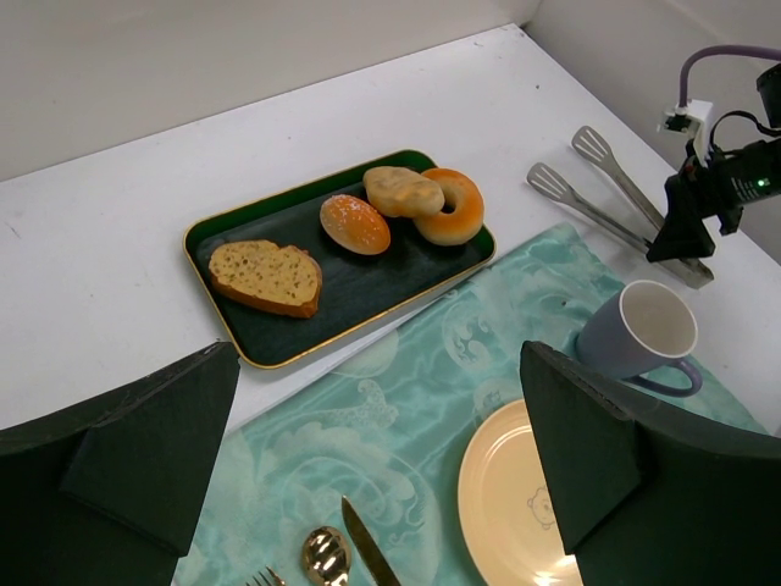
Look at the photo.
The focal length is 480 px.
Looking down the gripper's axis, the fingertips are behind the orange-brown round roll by 0.293 m.
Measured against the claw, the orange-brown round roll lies left.
